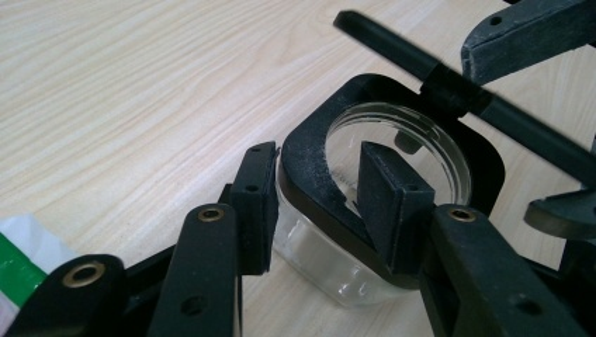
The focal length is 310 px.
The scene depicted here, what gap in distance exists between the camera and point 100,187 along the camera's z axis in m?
0.174

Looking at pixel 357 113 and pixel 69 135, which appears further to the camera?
pixel 69 135

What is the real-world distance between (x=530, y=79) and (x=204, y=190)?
326 millimetres

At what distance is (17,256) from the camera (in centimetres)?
10.6

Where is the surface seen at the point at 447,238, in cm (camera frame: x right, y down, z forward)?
(3.1, 1.4, 6.3)

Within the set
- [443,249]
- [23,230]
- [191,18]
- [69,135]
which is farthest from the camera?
[191,18]

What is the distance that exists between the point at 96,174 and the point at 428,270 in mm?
184

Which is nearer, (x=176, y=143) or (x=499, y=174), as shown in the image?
(x=499, y=174)

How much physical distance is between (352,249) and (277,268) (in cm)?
8.8

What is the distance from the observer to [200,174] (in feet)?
0.619

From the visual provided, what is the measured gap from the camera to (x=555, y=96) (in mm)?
292

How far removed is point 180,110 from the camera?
211 millimetres

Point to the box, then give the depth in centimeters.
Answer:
[316,274], 16.3 centimeters

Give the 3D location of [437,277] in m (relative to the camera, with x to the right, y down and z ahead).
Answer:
(0.032, 0.025, 0.070)

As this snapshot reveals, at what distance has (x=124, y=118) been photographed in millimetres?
200

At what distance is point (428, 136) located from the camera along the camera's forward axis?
0.134 m

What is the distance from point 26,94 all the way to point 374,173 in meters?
0.233

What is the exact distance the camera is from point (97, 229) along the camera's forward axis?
0.532 ft
